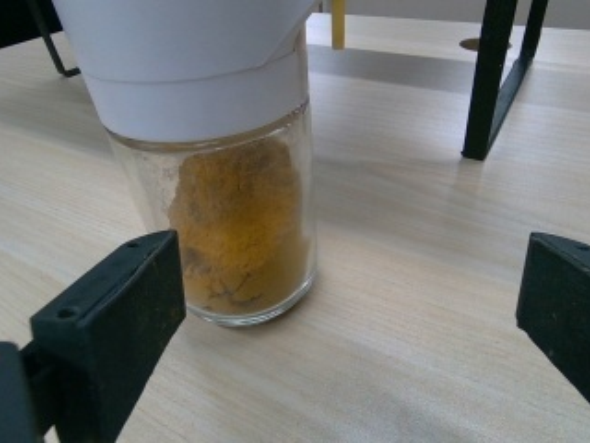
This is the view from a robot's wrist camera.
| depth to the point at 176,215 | 11.0cm. |
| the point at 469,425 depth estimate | 11.2cm. |
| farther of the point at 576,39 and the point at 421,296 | The point at 576,39. |
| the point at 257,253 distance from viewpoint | 12.1cm. |
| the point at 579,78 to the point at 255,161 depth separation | 18.2cm. |
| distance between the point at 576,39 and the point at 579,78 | 9.7cm. |
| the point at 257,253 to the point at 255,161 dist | 3.1cm. |
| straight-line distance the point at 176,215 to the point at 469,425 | 10.2cm. |
